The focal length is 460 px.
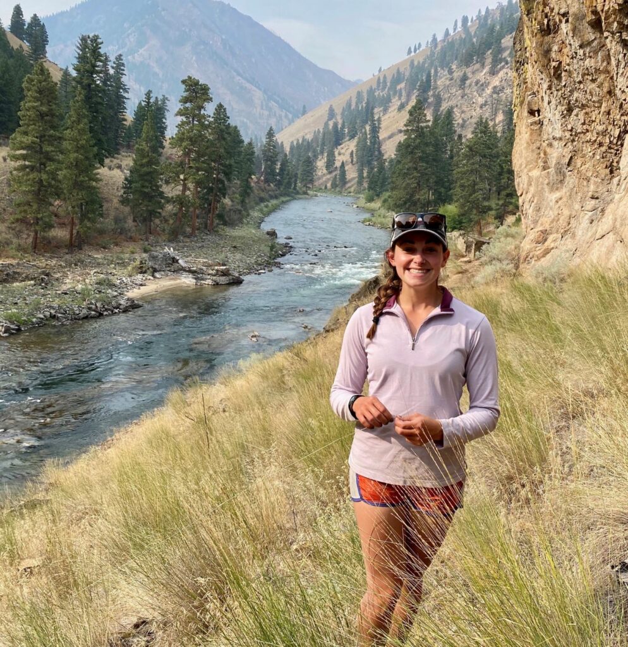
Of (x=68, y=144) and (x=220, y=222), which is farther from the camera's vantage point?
(x=220, y=222)

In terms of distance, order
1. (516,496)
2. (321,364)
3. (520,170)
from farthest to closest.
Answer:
(520,170) → (321,364) → (516,496)

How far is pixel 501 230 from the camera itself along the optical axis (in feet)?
72.6

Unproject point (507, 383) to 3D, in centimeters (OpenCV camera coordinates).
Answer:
(166, 51, 398)

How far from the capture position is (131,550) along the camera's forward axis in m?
2.94

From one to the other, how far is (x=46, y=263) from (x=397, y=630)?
27.9 m

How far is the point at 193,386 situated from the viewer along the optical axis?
1173 cm

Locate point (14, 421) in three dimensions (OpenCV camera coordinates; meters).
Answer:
(-7.01, 2.30, 10.81)

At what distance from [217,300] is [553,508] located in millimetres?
22047

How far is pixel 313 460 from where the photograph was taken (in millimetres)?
4211

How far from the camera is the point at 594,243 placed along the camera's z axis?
934 centimetres

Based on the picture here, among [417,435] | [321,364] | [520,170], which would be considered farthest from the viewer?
[520,170]

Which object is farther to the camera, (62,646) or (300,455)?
(300,455)

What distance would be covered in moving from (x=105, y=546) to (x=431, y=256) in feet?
10.2

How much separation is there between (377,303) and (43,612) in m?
2.43

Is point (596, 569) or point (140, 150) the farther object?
point (140, 150)

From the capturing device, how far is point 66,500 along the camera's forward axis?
518 centimetres

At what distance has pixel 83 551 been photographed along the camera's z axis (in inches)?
127

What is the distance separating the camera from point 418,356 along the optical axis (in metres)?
1.92

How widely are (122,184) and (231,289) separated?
19317mm

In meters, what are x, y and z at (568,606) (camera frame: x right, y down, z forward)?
(0.75, 0.83, 1.36)

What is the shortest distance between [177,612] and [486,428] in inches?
74.6

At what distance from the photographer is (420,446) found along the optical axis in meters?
1.92
